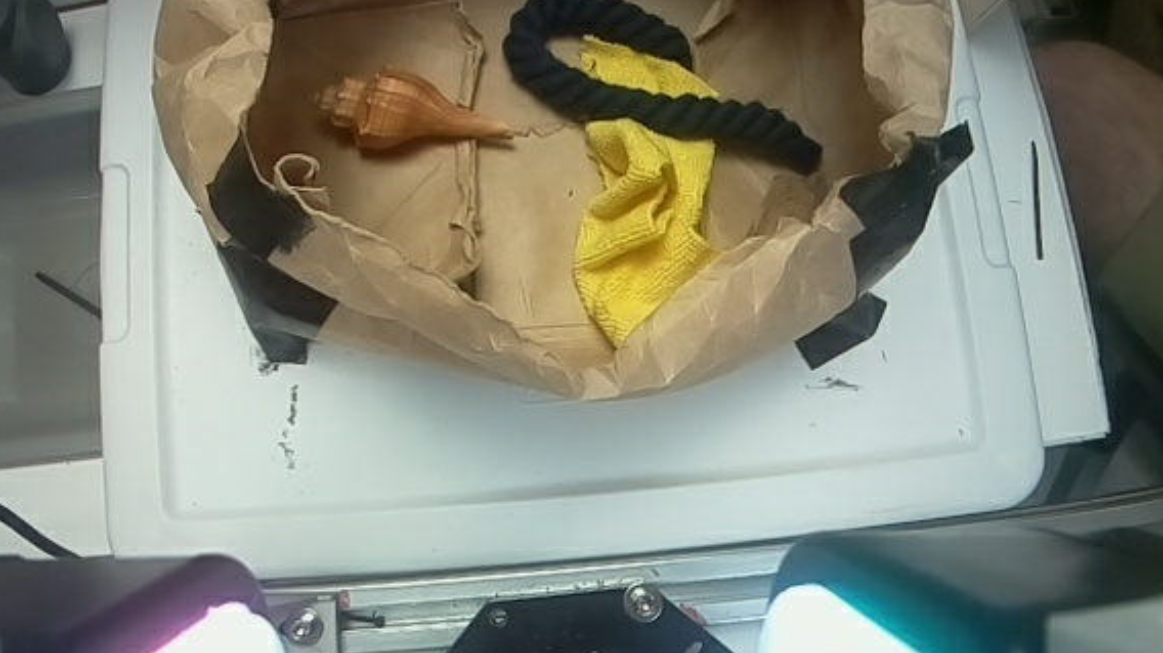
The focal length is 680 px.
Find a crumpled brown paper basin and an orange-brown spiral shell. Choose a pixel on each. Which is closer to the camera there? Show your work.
Crumpled brown paper basin: at (203, 44), depth: about 20.3 cm
Orange-brown spiral shell: at (404, 113), depth: about 28.3 cm
Compare the depths: 20.3 < 28.3
Answer: crumpled brown paper basin
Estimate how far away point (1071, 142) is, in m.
0.338
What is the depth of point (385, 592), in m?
0.291
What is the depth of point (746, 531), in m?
0.287
